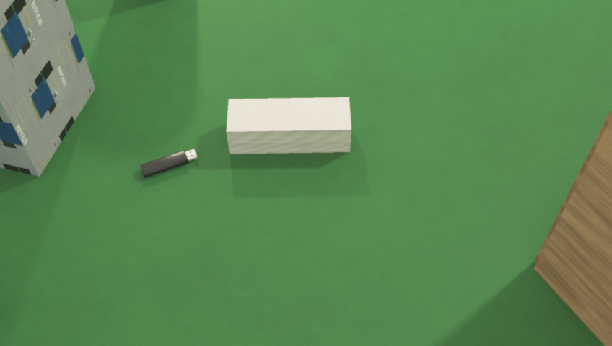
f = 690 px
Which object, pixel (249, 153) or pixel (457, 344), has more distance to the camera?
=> Pixel (249, 153).
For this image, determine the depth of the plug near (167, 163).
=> About 0.489m.
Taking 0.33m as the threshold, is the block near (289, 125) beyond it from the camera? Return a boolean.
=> True
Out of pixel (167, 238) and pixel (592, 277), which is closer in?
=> Pixel (592, 277).
